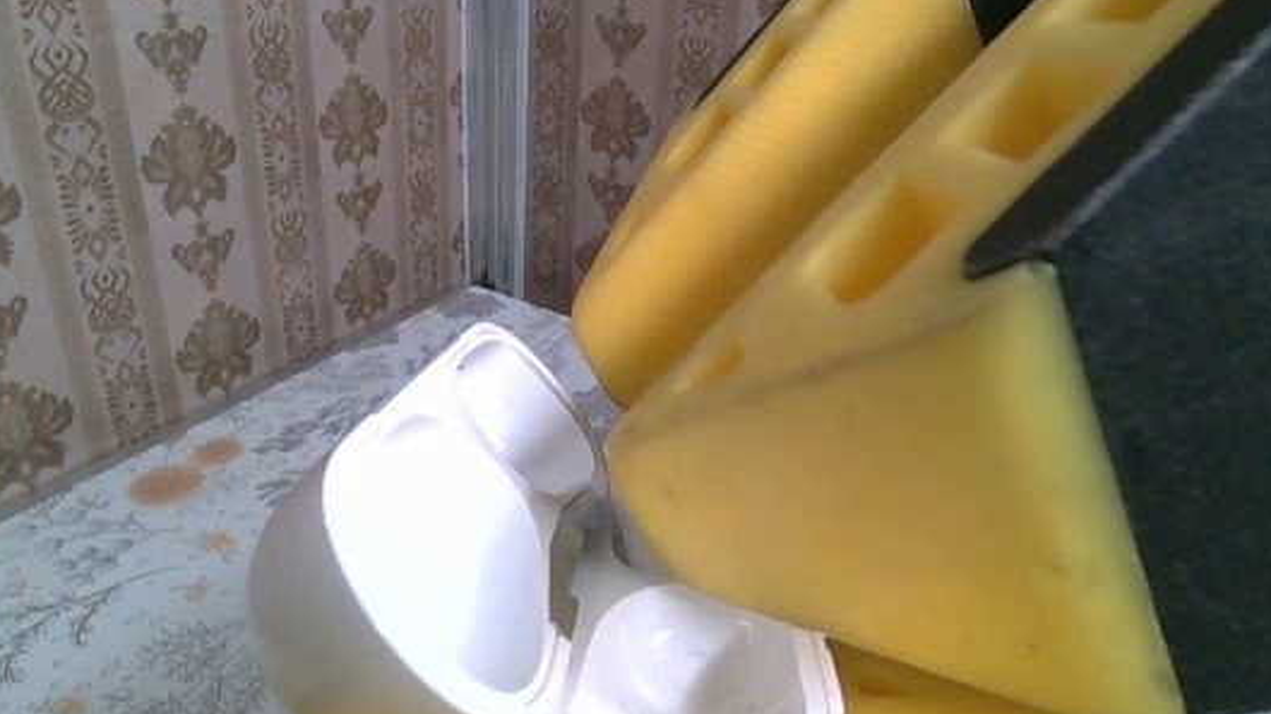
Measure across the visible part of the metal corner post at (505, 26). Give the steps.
Actual size ≈ 5.3 cm
Opposite edges: (466, 26), (528, 27)
Apparent size = √((528 − 466)² + (27 − 26)²) = 62 px
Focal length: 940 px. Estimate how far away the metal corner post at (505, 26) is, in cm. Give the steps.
Depth = focal length × actual size ÷ apparent size = 940 × 5.3 ÷ 62 = 80.4 cm
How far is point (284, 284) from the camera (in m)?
0.701
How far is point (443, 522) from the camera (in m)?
0.066
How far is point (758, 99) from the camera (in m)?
0.100
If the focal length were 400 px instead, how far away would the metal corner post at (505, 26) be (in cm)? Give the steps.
Depth = focal length × actual size ÷ apparent size = 400 × 5.3 ÷ 62 = 34.2 cm
